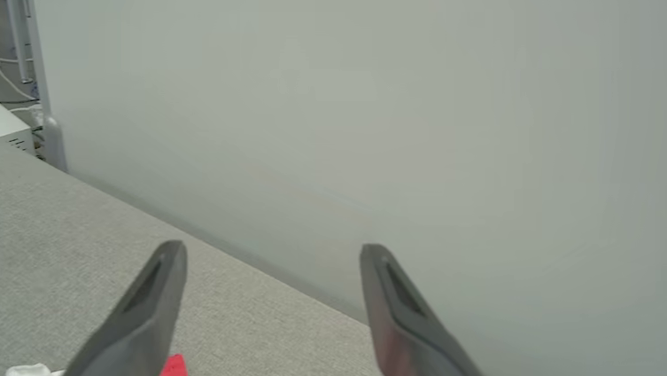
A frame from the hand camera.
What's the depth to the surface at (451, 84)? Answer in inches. 19.0 inches
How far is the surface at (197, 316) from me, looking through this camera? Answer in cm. 36.0 centimetres
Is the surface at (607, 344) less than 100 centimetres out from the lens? yes
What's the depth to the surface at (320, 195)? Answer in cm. 61.0 centimetres
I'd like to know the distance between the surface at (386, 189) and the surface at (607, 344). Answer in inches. 12.5 inches
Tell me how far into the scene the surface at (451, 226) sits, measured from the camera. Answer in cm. 56.1 centimetres
